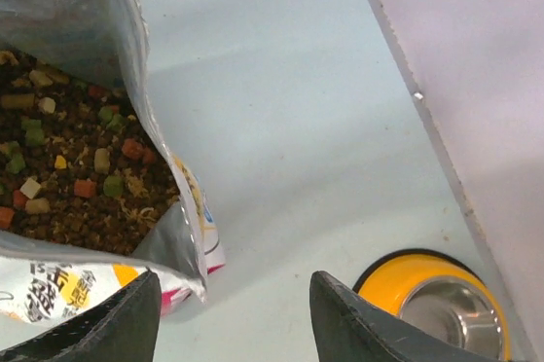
What is the depth gap between the gripper fingertips and the pet food near (x=43, y=160), along the approach direction only?
Approximately 0.157 metres

gripper pushed 0.04 metres where it points... still short of the bag near (x=53, y=287)?
Yes

In which direction and by how much should the end effector translate sideways to align with the bag near (x=53, y=287)?
0.109 metres left

What is the lateral distance, with direction, from the gripper tips to the feeder near (x=433, y=297)?
0.241 metres right

Tell me how much farther the gripper must advance to line up with the feeder near (x=433, y=297).
Approximately 0.175 metres

